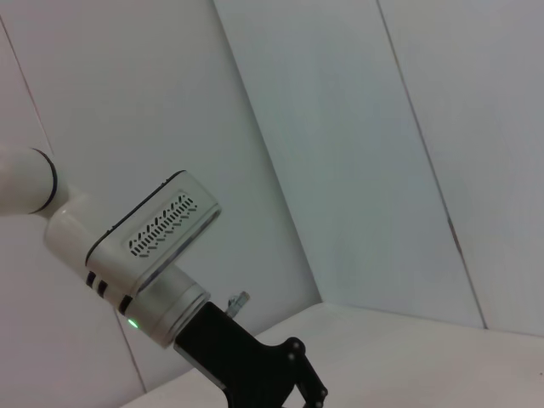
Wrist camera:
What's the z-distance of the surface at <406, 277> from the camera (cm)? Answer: About 75.9 centimeters.
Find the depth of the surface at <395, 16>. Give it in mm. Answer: The surface at <395, 16> sits about 597 millimeters away.
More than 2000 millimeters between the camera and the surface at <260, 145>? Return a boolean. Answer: False
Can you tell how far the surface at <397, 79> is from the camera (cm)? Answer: 63.0 centimeters, roughly.
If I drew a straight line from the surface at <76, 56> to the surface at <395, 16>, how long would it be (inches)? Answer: My estimate is 22.0 inches.
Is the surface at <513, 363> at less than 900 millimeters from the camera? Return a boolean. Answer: True
